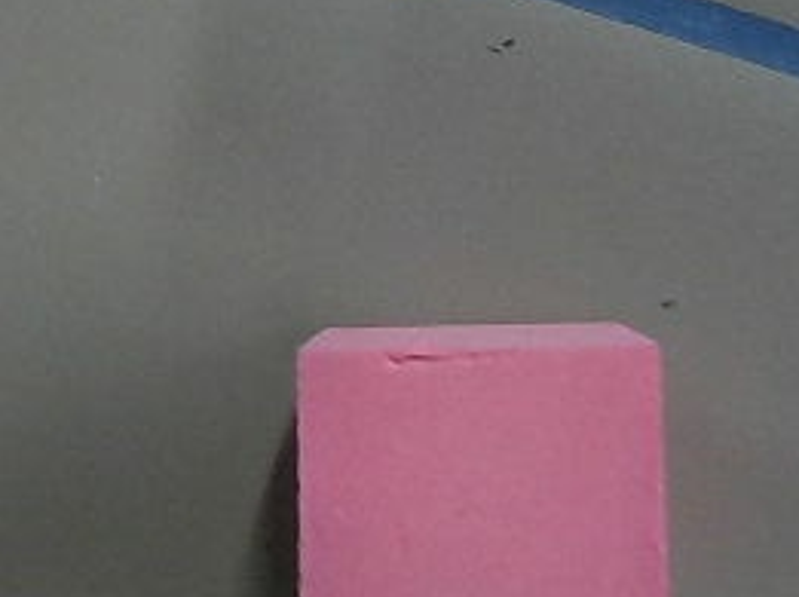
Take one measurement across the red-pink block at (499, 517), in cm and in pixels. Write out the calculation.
Actual span ~ 6.1 cm
Edge pixels: (302, 521), (667, 515)
Apparent span = sqrt((667 - 302)**2 + (521 - 515)**2) = 365 px
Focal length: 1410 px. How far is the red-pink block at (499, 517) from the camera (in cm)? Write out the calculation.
Distance from the camera = focal length * actual span / apparent span = 1410 * 6.1 / 365 = 23.6 cm
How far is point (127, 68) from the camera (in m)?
0.31
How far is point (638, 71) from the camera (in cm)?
30.3
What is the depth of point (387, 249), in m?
0.30
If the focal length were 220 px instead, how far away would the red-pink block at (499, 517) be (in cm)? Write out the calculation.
Distance from the camera = focal length * actual span / apparent span = 220 * 6.1 / 365 = 3.7 cm
